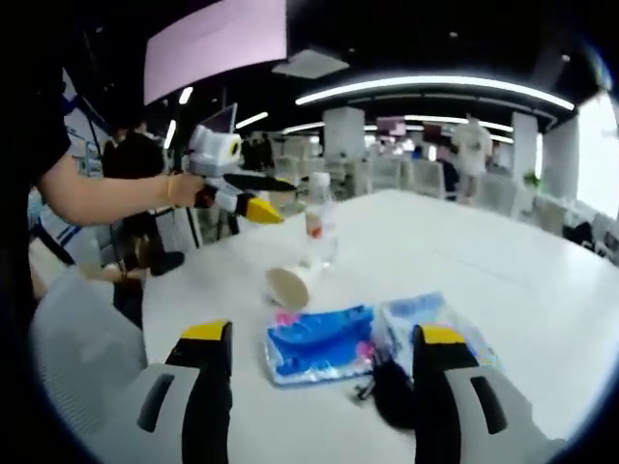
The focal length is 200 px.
The camera is separated from the paper cup at pixel (293, 285) by 0.278 m.
Along the optical axis, the white table at pixel (485, 250) is offset behind the pale wipes pack at pixel (426, 319) by 0.178 m.
The spot at (476, 200) and the blue packet at pixel (319, 343) differ in depth, and the closer of them is the blue packet at pixel (319, 343).
The z-distance from the camera to the spot at (389, 287) is 0.330 m.
The depth of the spot at (342, 180) is 3.796 m.
Out of the spot at (349, 185) and the spot at (184, 342), closest to the camera is the spot at (184, 342).
